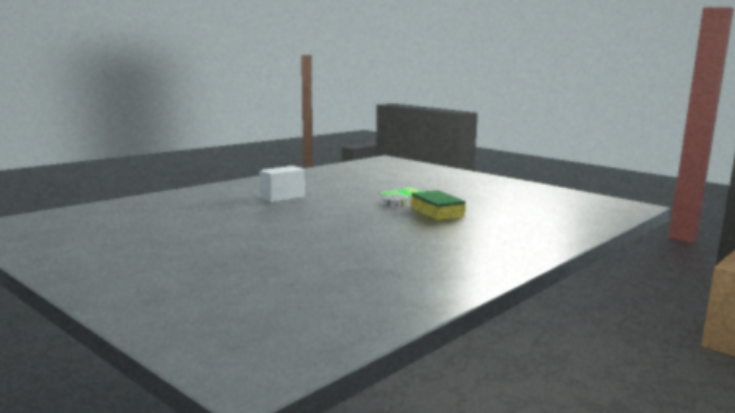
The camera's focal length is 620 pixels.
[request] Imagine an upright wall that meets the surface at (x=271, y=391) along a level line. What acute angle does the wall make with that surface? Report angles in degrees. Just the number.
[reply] 90
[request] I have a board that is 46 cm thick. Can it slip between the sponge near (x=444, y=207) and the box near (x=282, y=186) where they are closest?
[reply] Nope
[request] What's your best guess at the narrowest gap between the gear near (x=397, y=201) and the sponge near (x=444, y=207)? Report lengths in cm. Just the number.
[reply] 2
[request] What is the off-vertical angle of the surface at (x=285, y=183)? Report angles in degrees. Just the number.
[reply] 0
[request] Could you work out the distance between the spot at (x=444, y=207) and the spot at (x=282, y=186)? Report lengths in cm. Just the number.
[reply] 32
